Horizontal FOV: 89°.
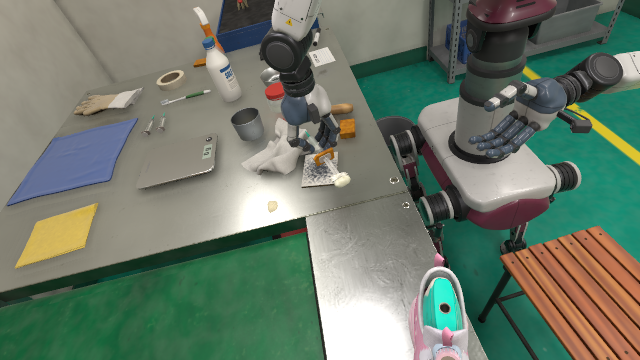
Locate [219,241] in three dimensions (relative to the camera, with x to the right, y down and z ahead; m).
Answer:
(-0.224, 0.137, 0.730)

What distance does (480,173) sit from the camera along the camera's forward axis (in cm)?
100.3

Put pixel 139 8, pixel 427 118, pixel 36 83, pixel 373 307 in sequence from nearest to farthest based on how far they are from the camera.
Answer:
pixel 373 307
pixel 427 118
pixel 36 83
pixel 139 8

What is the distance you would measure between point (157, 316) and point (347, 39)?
2.225 meters

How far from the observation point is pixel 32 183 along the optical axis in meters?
1.018

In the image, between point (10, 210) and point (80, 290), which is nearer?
point (80, 290)

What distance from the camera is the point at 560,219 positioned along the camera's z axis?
56.89 inches

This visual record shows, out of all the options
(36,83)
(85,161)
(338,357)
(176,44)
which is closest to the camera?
(338,357)

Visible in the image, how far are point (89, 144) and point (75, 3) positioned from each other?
1.459 metres

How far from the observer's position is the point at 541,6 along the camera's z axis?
721mm

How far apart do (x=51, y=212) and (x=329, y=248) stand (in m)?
0.804

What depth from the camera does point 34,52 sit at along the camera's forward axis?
171.5 cm

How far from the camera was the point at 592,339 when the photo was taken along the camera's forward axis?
0.749 meters

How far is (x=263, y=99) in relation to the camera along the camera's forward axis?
1.091 metres

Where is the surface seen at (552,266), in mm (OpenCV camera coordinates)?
(622, 231, 877)

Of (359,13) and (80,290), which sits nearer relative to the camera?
(80,290)

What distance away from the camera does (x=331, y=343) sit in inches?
20.65

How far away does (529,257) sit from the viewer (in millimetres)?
906

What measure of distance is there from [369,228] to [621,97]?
2.109m

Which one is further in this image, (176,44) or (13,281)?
(176,44)

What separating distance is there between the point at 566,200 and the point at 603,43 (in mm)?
1515

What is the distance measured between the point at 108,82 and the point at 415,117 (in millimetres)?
2117

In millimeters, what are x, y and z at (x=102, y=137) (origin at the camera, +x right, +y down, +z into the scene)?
(-748, -146, 1128)
